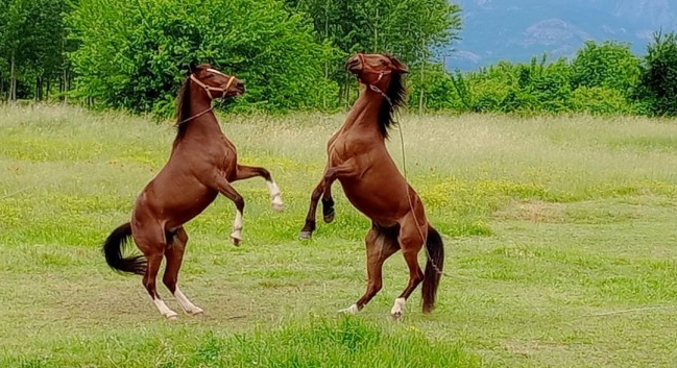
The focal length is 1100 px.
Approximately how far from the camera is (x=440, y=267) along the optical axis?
9.28 m

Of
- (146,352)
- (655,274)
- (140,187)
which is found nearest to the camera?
(146,352)

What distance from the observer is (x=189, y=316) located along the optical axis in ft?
29.7

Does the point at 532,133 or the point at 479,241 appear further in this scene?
the point at 532,133

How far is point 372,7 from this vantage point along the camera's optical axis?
42.5m

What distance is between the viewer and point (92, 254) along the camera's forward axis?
1208cm

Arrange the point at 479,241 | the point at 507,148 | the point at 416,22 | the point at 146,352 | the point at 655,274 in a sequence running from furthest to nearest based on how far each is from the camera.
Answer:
the point at 416,22 → the point at 507,148 → the point at 479,241 → the point at 655,274 → the point at 146,352

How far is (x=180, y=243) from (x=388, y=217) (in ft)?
5.58

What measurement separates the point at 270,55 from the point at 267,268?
22869mm

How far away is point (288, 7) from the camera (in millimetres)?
43959

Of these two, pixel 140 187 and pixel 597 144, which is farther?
pixel 597 144

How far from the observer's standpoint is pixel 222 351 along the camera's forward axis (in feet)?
23.4

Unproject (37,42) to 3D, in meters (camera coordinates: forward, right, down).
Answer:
(41.86, -11.66, -5.48)

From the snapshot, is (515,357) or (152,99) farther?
(152,99)

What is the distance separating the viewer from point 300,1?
43.6 metres

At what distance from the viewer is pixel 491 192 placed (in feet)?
60.0

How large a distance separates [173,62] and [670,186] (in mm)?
15703

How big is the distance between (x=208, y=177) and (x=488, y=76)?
2139 inches

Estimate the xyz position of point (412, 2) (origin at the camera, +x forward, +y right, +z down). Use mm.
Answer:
(42692, 2880, -7062)

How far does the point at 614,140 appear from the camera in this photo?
31623 mm

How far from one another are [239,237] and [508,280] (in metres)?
4.15

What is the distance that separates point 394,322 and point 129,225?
2.29 m

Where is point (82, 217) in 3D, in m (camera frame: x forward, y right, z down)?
(14.38, -3.37, 0.44)
